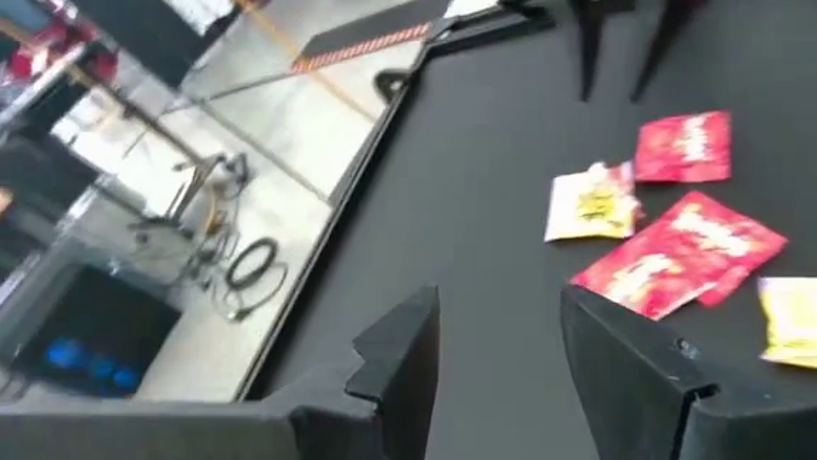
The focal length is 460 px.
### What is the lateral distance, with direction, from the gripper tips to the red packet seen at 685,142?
Probably 7.8 inches to the right.

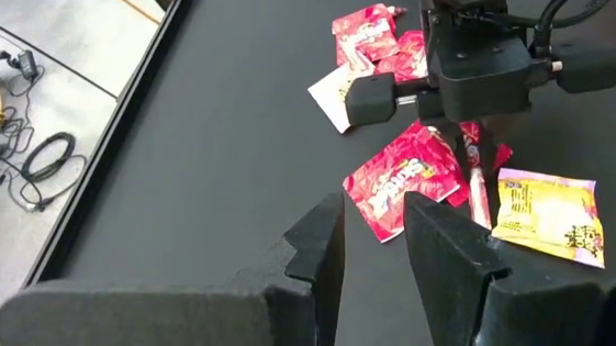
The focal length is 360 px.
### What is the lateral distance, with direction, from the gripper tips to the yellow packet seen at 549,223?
Probably 5.7 inches to the right.

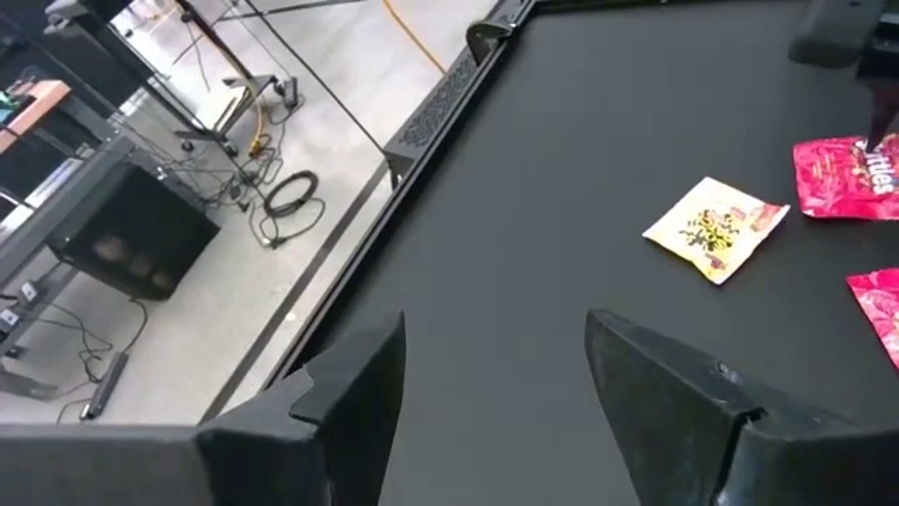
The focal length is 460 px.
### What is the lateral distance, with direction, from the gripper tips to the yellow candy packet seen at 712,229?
Probably 7.9 inches to the right.

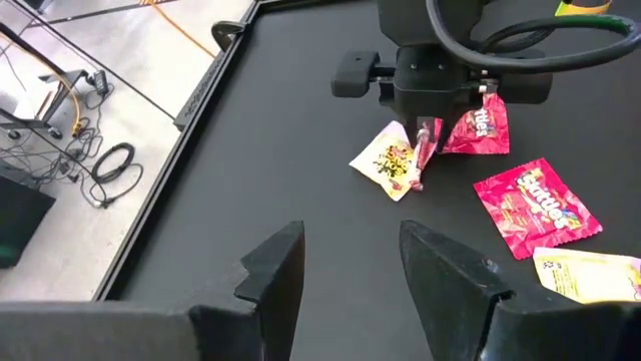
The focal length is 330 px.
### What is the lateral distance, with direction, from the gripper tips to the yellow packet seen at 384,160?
Probably 2.3 inches to the right.

